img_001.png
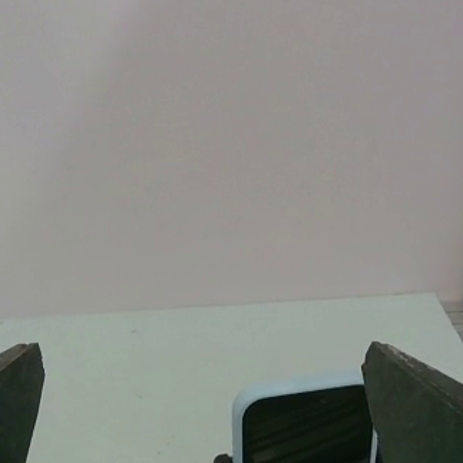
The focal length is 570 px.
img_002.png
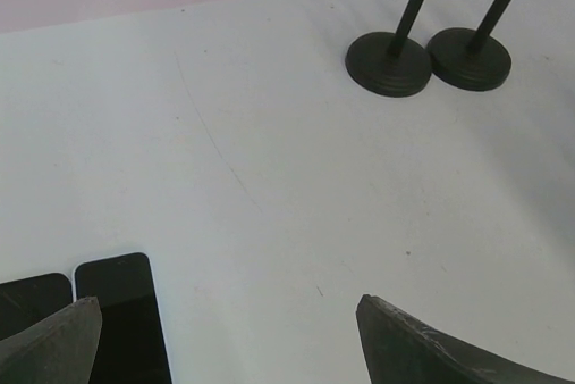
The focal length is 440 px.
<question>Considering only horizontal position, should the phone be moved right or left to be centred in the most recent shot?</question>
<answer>right</answer>
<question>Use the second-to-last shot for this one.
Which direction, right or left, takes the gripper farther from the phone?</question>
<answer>left</answer>
